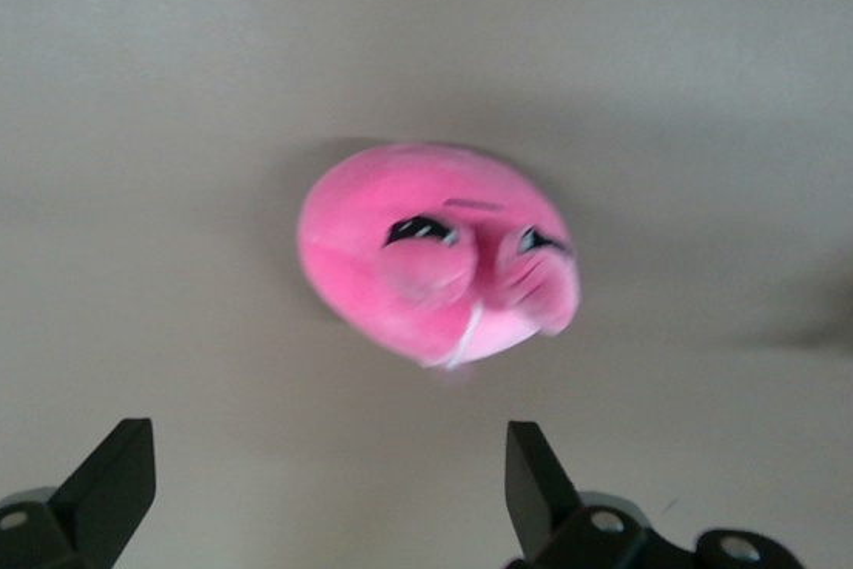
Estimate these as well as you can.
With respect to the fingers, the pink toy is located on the right.
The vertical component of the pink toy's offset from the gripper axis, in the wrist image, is 1.7 inches up.
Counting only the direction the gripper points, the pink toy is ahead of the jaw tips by 5.8 inches.
